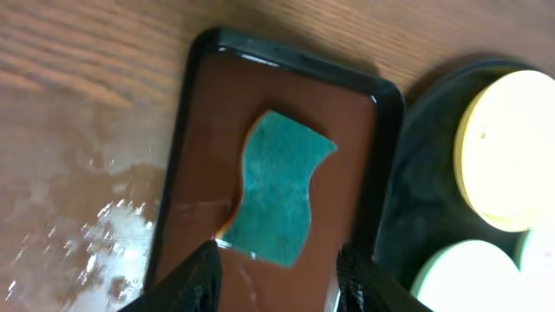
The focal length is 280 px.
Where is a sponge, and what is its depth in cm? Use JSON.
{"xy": [277, 199], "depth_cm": 23.5}
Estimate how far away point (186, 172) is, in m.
0.231
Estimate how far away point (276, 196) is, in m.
0.234
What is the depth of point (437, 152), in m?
0.313
